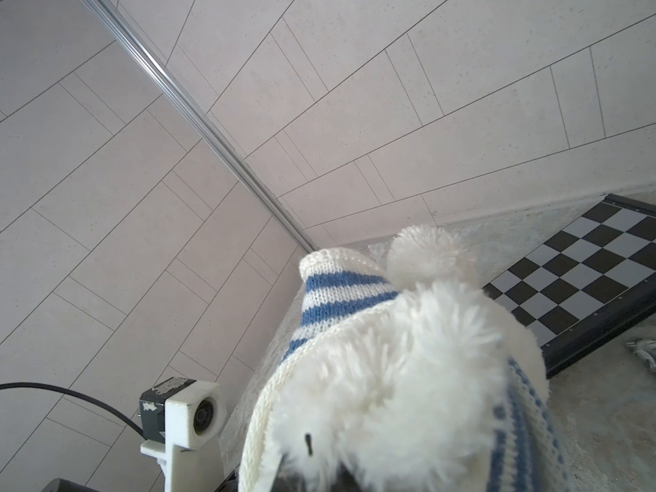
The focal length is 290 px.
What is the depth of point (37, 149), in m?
0.579
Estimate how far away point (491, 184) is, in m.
0.532
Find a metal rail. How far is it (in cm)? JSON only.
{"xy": [197, 117], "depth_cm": 74.5}
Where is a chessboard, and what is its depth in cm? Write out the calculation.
Position in the image: (636, 253)
Edges: (584, 213), (647, 315)
Size in the image = √((647 - 584)² + (315 - 213)²) = 120 px
Actual size ≈ 13.6 cm
Distance from the camera = focal length × actual size / size in the image = 290 × 13.6 / 120 = 32.9 cm
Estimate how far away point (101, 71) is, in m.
0.647
